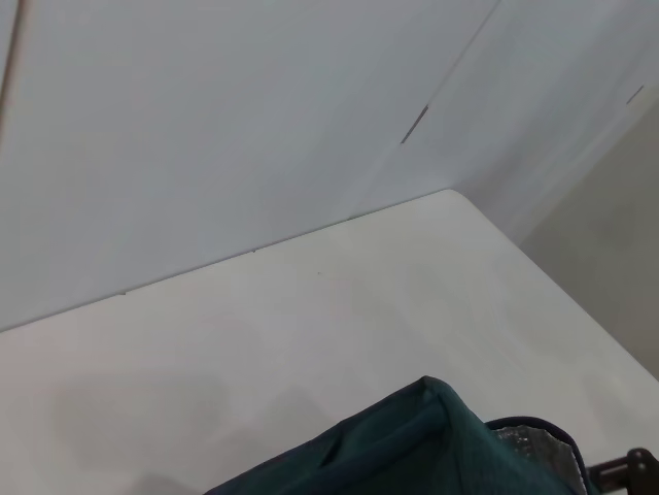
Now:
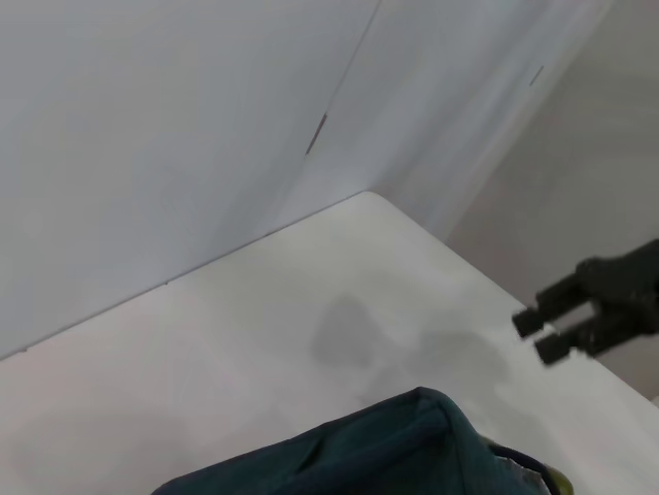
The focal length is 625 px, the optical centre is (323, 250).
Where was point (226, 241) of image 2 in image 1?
[310, 220]
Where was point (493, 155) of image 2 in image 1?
[577, 170]
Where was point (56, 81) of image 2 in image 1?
[197, 45]
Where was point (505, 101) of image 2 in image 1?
[599, 116]
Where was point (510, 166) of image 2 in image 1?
[592, 184]
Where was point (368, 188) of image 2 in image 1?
[451, 186]
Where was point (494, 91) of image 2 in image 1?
[592, 104]
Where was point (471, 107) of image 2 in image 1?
[565, 118]
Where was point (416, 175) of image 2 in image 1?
[498, 180]
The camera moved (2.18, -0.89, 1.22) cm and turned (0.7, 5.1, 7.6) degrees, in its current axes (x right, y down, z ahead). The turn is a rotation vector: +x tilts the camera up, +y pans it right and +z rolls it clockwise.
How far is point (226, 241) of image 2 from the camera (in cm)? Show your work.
Match in image 1: (310, 220)
Lens distortion: small
Corrected for the turn = (310, 220) rotated by (-0.7, -5.1, -7.6) degrees = (251, 233)
Parallax in x = 251 - 226 = 25 px
Pixels from centre = 251 - 323 = -72 px
Depth = (focal length · move right - pixels from centre · move ahead) / parallax = (625 · 2.18 - (-72) · 1.22) / 25 = (1362.5 - (-87.84)) / 25 = 1450.34 / 25 = 58.0 cm
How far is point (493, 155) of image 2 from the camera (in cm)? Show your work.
Match in image 1: (577, 170)
Lens distortion: small
Corrected for the turn = (577, 170) rotated by (-0.7, -5.1, -7.6) degrees = (502, 152)
Parallax in x = 502 - 493 = 9 px, too small to triangulate
Depth ≈ 149.5 cm
